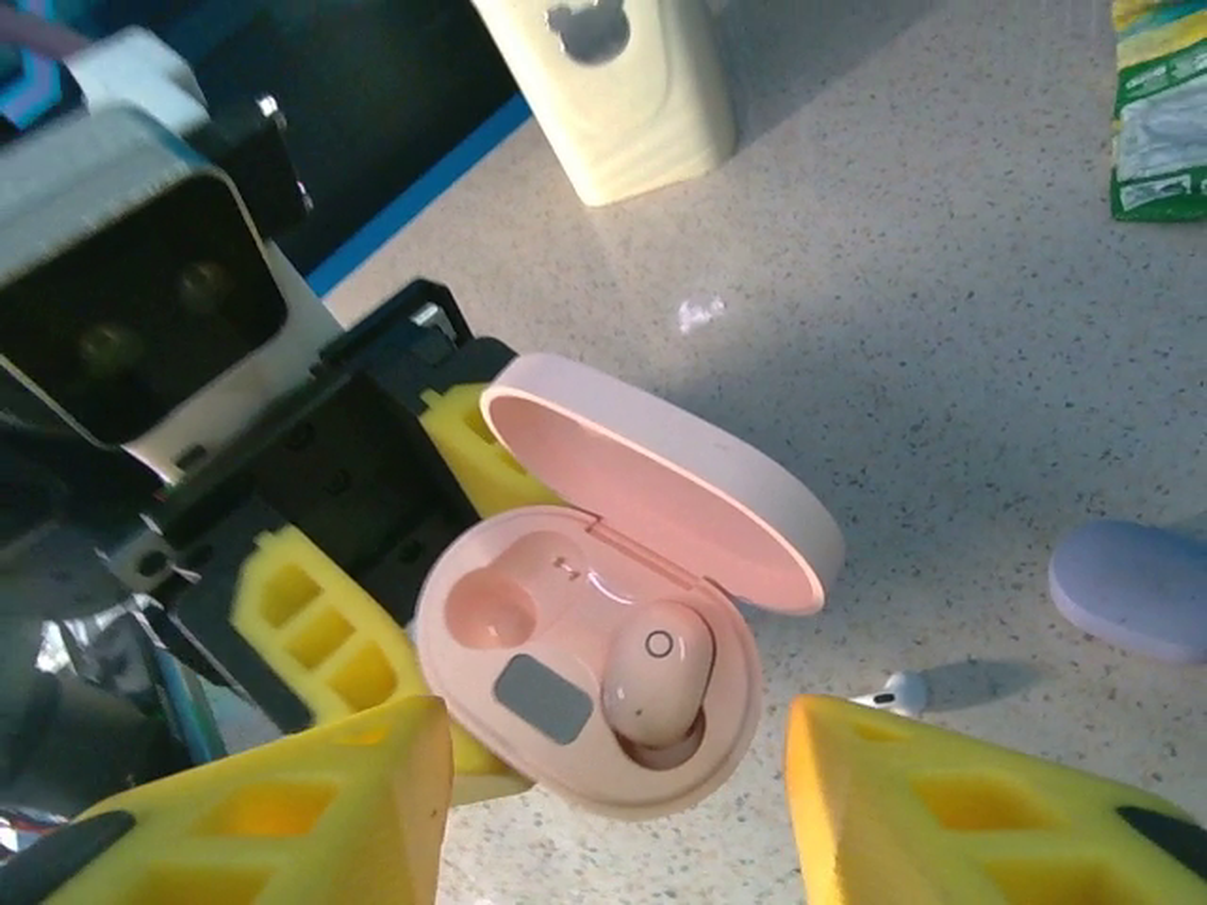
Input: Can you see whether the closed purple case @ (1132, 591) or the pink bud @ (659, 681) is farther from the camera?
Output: The closed purple case
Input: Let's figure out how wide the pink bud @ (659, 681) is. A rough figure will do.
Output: Around 15 mm
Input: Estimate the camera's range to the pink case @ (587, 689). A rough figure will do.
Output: Around 113 mm
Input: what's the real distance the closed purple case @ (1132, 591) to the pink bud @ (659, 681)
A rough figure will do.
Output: Around 220 mm
